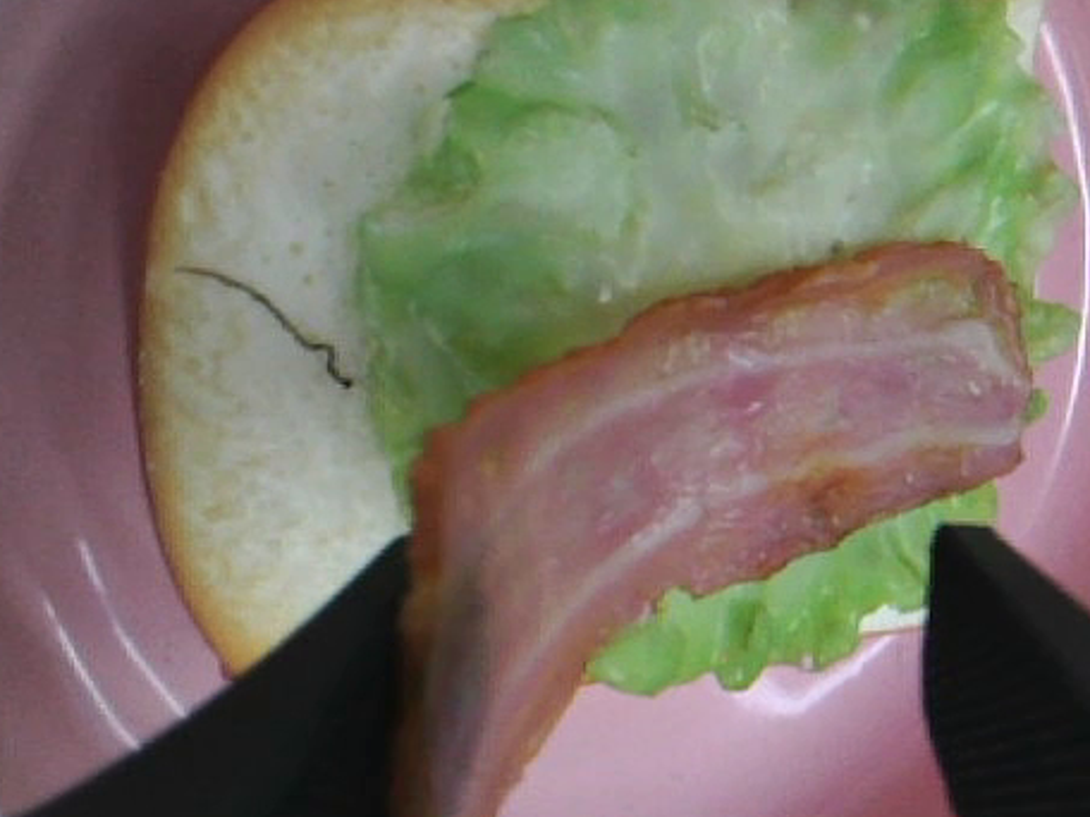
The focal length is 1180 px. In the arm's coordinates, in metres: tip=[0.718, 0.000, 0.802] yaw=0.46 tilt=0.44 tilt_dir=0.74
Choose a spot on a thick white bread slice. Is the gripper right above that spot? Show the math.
Thick white bread slice: at (311, 115)
Spot straight below the gripper: (544, 460)
Error right in the picture ≈ -0.027 m
Error up in the picture ≈ 0.047 m
Picture right, in the arm's axes = (cos(yaw), sin(yaw)) = (cos(0.46), sin(0.46)) = (0.896, 0.444)
Picture up, in the arm's axes = (-sin(yaw), cos(yaw)) = (-0.444, 0.896)
Move = error right · picture right + error up · picture up = -0.027 · (0.896, 0.444) + 0.047 · (-0.444, 0.896) = (-0.045, 0.030) m
Target = tip + move = (0.718, 0.000) + (-0.045, 0.030) = (0.673, 0.030) m
Length of the move = √((-0.045)² + 0.030²) = 0.054 m
Lined up (within 0.02 m)? 0.054 ≥ 0.02, so no
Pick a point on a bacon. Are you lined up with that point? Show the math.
Bacon: at (837, 426)
Spot straight below the gripper: (544, 460)
Error right in the picture ≈ 0.043 m
Error up in the picture ≈ 0.001 m
Picture right, in the arm's axes = (cos(yaw), sin(yaw)) = (cos(0.46), sin(0.46)) = (0.896, 0.444)
Picture up, in the arm's axes = (-sin(yaw), cos(yaw)) = (-0.444, 0.896)
Move = error right · picture right + error up · picture up = 0.043 · (0.896, 0.444) + 0.001 · (-0.444, 0.896) = (0.038, 0.020) m
Target = tip + move = (0.718, 0.000) + (0.038, 0.020) = (0.756, 0.020) m
Length of the move = √(0.038² + 0.020²) = 0.043 m
Lined up (within 0.02 m)? 0.043 ≥ 0.02, so no
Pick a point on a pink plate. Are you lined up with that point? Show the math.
Pink plate: at (782, 803)
Spot straight below the gripper: (544, 460)
Error right in the picture ≈ 0.051 m
Error up in the picture ≈ -0.080 m
Picture right, in the arm's axes = (cos(yaw), sin(yaw)) = (cos(0.46), sin(0.46)) = (0.896, 0.444)
Picture up, in the arm's axes = (-sin(yaw), cos(yaw)) = (-0.444, 0.896)
Move = error right · picture right + error up · picture up = 0.051 · (0.896, 0.444) + (-0.080) · (-0.444, 0.896) = (0.081, -0.049) m
Target = tip + move = (0.718, 0.000) + (0.081, -0.049) = (0.799, -0.049) m
Length of the move = √(0.081² + (-0.049)²) = 0.095 m
Lined up (within 0.02 m)? 0.095 ≥ 0.02, so no
